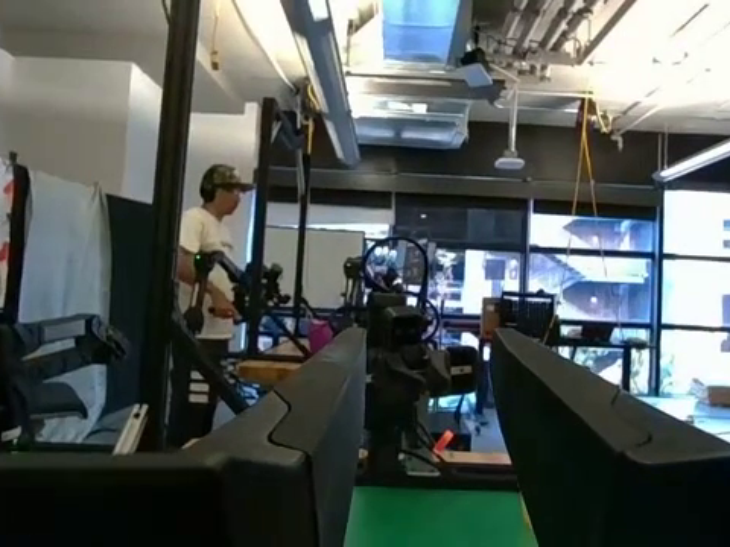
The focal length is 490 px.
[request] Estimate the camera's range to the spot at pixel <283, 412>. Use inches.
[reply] It's 2.7 inches away.
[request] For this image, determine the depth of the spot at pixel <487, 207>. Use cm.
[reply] Around 482.5 centimeters.
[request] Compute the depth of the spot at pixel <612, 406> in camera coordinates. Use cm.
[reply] Looks like 6.9 centimeters.
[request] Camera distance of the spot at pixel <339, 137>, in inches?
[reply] That's 176.8 inches.
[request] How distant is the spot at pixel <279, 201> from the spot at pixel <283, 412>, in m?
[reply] Estimated: 4.089 meters.
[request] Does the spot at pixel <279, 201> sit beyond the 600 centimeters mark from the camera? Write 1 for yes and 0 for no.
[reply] 0
